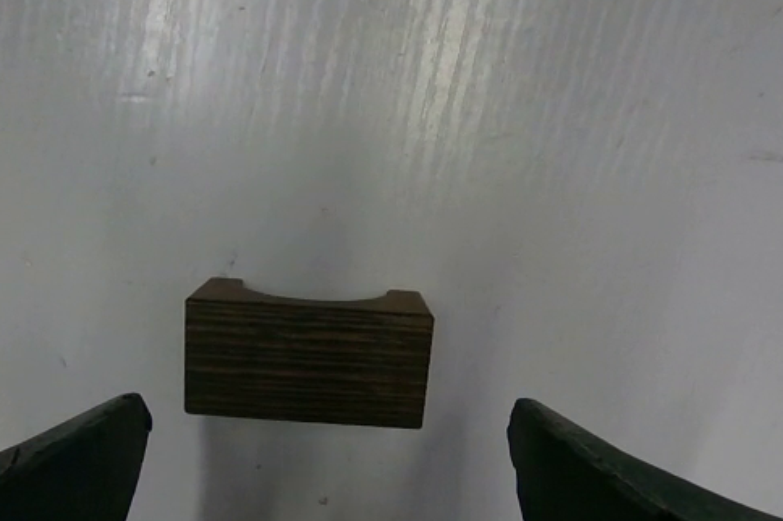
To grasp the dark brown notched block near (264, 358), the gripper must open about 3.0 centimetres.
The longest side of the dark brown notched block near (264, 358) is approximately 5.9 centimetres.
